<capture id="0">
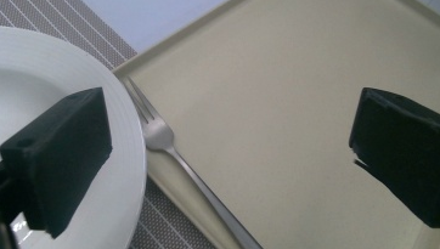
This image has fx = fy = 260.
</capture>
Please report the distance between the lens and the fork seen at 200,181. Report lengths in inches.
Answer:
7.3 inches.
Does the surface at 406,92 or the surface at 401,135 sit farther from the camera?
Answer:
The surface at 406,92.
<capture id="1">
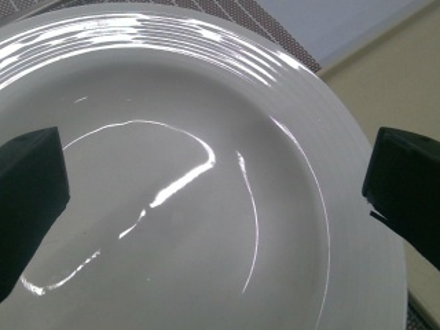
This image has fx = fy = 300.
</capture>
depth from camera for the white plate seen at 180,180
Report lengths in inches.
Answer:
5.8 inches.
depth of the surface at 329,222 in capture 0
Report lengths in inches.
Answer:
7.6 inches.
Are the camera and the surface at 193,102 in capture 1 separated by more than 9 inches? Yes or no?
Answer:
No.
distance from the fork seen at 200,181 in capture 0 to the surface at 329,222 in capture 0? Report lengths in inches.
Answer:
3.9 inches.
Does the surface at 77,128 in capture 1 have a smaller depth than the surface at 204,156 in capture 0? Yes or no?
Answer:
Yes.
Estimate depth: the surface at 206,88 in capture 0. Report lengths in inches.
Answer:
8.9 inches.
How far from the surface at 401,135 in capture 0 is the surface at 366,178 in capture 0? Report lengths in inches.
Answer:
6.4 inches.
